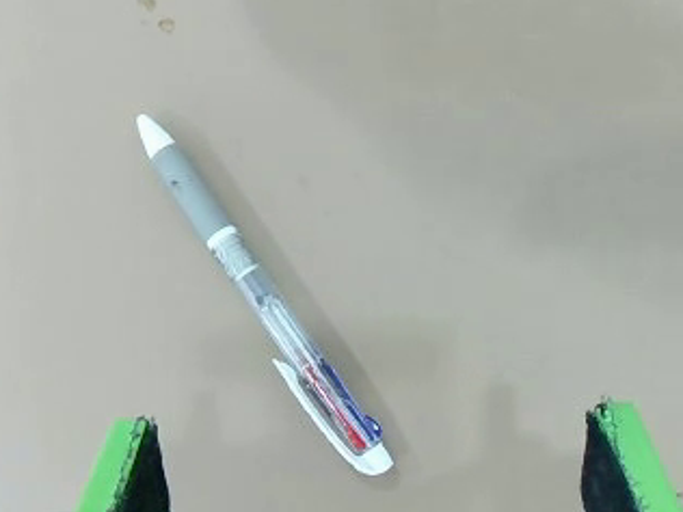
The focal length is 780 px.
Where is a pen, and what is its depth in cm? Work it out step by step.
Pixel: (312, 379)
Endpoints: (139, 134), (380, 471)
Span in pixels = sqrt((380 - 139)^2 + (471 - 134)^2) = 414 px
Physical span: about 13.5 cm
Distance from the camera = focal length * physical span / span in pixels = 780 * 13.5 / 414 = 25.4 cm
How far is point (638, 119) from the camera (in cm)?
24.0
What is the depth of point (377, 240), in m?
0.248
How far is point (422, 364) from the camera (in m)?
0.242
